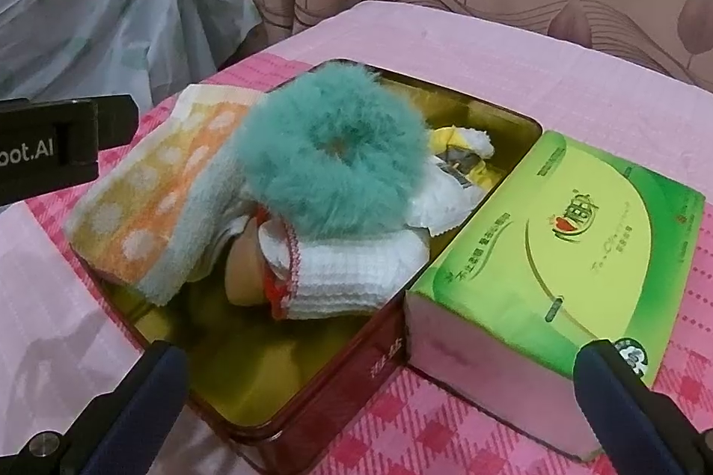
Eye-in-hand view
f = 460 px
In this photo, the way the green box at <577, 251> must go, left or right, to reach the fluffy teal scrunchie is left.
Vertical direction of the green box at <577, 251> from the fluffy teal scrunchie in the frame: down
